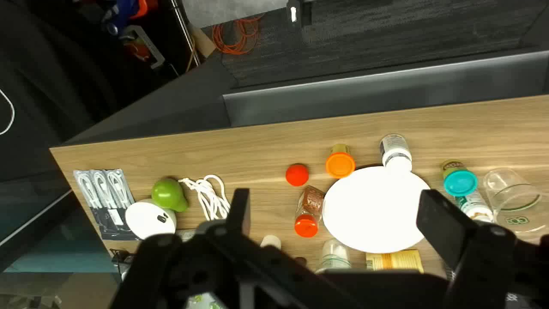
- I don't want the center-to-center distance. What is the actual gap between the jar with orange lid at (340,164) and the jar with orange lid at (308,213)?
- 69 mm
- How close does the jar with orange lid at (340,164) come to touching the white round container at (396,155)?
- 46 mm
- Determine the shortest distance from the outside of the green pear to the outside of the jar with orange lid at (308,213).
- 265 mm
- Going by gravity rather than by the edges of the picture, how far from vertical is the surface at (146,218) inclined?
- 87°
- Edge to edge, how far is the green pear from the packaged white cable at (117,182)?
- 110 mm
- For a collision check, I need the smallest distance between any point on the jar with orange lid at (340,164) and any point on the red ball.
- 45 mm
